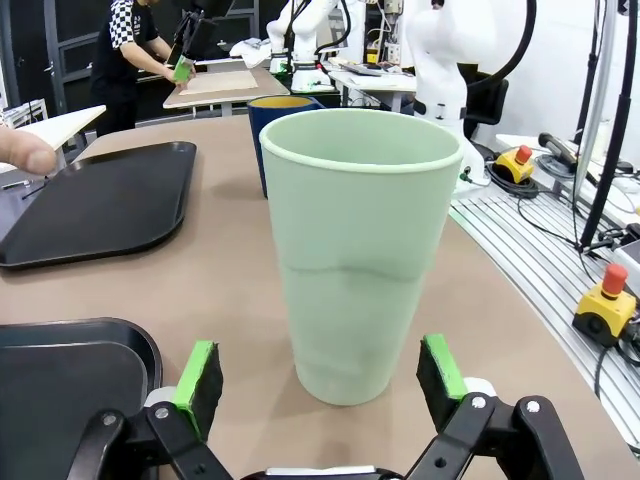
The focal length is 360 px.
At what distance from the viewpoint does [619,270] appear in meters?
0.380

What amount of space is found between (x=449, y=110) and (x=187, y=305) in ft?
2.098

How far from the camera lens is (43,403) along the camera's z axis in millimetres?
187

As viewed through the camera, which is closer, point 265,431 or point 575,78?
point 265,431

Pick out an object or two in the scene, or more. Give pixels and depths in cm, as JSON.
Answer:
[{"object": "mint-green tumbler", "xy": [360, 260], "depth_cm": 13.8}]

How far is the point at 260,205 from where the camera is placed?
1.417 feet

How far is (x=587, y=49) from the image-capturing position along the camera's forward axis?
1659 mm

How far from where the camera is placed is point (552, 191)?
812mm

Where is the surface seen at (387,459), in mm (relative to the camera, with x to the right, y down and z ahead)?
(40, 123, 183)

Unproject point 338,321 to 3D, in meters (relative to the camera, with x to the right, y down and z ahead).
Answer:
(0.009, 0.034, 0.164)

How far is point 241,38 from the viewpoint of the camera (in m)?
4.069

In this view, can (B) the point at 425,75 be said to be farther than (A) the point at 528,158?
No

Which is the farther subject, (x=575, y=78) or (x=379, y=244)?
(x=575, y=78)

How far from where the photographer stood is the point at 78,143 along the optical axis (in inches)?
130.41

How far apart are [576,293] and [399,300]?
526 mm

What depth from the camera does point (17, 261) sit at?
32.2 centimetres

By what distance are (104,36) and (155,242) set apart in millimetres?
1842

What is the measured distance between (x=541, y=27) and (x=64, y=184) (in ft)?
10.003
